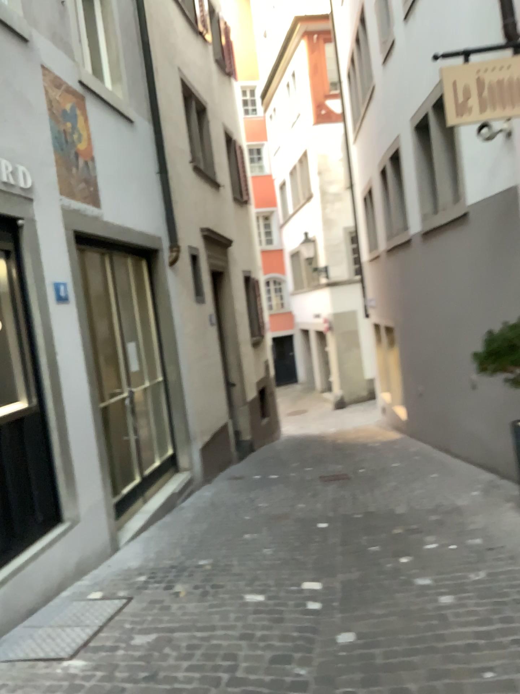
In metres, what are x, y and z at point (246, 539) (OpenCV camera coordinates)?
(-0.09, 1.51, 4.40)

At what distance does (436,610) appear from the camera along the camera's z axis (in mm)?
2869

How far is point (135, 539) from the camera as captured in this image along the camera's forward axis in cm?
471

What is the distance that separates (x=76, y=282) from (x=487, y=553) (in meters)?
3.38

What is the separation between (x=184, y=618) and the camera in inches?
122

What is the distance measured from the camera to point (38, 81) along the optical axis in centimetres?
402

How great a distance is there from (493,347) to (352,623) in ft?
7.53

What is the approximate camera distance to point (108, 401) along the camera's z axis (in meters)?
4.69

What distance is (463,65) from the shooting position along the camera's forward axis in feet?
12.9

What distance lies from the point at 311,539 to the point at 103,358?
85.8 inches

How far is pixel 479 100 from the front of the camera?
393cm

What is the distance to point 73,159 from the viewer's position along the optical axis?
4.55 m

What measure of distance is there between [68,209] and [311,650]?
3.41 m

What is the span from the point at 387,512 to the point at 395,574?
136 centimetres

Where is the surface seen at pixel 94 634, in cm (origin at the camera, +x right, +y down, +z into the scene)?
(-85, 153, 301)

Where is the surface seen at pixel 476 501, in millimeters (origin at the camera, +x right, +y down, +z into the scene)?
(1769, 1315, 4719)

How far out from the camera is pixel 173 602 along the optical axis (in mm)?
3334

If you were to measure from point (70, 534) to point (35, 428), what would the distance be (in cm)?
76
